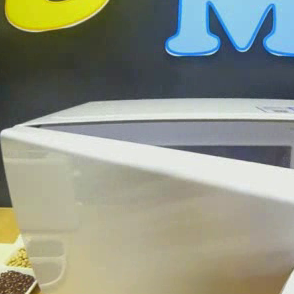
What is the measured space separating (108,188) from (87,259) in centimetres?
8.3

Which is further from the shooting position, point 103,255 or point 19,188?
point 19,188

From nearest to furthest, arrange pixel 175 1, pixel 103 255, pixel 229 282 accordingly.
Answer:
pixel 229 282, pixel 103 255, pixel 175 1

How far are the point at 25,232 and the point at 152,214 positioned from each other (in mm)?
206

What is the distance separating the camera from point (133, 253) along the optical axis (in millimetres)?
188

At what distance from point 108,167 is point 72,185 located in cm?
4.6

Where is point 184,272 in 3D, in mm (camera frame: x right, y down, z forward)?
(18, 76, 161)

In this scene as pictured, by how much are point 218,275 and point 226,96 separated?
1.823ft

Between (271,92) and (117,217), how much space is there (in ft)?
1.78

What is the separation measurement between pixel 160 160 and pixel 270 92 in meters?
0.54

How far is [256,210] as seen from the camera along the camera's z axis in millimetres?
127

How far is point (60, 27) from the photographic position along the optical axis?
0.67 metres

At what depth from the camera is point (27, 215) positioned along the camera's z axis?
0.30m

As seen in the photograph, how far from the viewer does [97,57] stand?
0.68 m

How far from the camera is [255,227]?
12.8 cm

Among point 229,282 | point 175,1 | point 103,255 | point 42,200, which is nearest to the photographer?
point 229,282

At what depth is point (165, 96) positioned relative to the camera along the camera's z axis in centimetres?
67.4

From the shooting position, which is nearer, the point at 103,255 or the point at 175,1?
the point at 103,255

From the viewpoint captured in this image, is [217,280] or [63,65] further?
[63,65]

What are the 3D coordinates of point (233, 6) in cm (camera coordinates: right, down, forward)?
(16.1, -34.0, 60.6)

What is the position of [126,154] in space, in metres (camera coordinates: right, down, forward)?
(-0.011, 0.004, 0.179)

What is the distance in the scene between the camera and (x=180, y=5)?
0.63m

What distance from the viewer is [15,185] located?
0.30 meters
